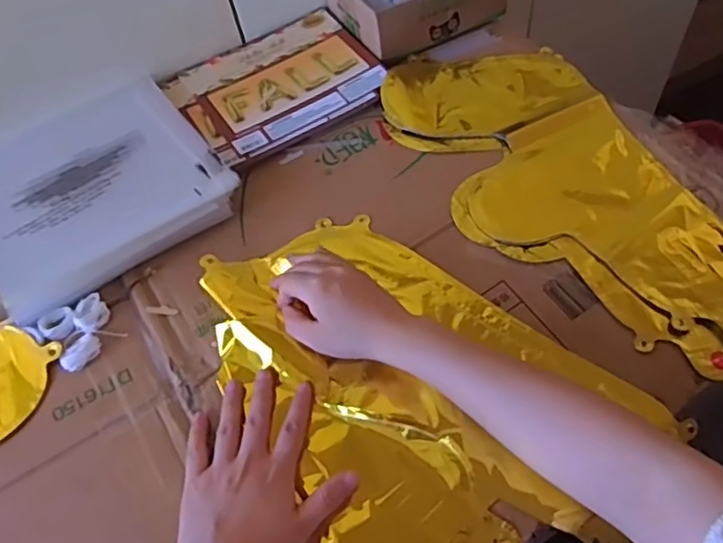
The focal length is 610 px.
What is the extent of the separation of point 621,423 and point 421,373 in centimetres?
14.5

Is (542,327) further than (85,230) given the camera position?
No

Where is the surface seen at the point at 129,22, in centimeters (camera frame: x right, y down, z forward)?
(-24.2, -26.3, 65.7)

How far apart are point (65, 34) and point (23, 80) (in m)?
0.062

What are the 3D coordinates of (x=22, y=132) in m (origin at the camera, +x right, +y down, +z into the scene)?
(-0.342, -0.142, 0.647)

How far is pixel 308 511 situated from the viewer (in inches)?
17.13

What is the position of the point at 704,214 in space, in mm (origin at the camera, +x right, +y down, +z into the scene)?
(328, -55, 560)

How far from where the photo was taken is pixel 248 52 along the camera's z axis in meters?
0.730

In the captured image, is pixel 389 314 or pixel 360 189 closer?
pixel 389 314

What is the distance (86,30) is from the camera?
25.27 inches

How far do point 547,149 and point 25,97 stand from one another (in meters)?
0.528

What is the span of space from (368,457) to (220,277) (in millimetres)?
205

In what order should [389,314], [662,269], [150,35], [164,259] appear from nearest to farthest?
[389,314], [662,269], [164,259], [150,35]

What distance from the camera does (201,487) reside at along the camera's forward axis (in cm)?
45.3

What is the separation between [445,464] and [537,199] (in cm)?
27.3

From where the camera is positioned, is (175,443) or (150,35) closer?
(175,443)

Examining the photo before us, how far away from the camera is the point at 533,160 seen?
2.001 ft

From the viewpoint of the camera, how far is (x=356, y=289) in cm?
48.9

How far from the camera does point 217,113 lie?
2.208 ft

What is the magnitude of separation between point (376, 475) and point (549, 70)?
486 millimetres

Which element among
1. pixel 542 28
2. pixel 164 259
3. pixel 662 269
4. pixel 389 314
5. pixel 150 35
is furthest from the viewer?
pixel 542 28

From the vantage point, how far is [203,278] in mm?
552

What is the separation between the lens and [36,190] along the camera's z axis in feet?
2.042
